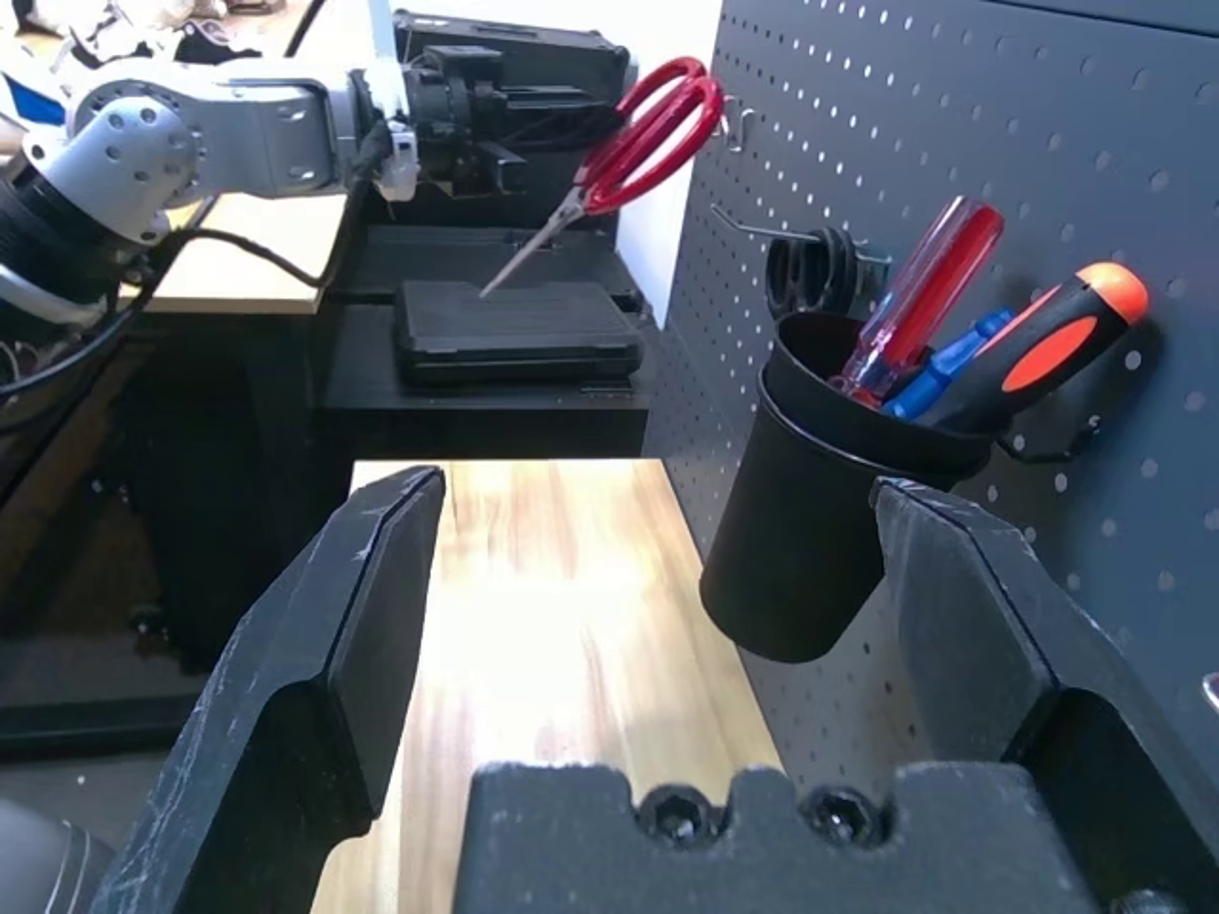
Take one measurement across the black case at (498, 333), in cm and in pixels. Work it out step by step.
Actual span ≈ 33.6 cm
Edges: (397, 333), (637, 333)
Span in the image = 637 - 397 = 240 px
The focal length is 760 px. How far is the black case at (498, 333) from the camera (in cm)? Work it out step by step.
Distance from the camera = focal length * actual span / span in the image = 760 * 33.6 / 240 = 106.4 cm
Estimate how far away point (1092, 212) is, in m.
0.25
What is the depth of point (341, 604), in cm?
8.7
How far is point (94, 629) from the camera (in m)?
1.23
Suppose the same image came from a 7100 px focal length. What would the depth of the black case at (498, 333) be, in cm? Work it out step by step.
Distance from the camera = focal length * actual span / span in the image = 7100 * 33.6 / 240 = 994.0 cm
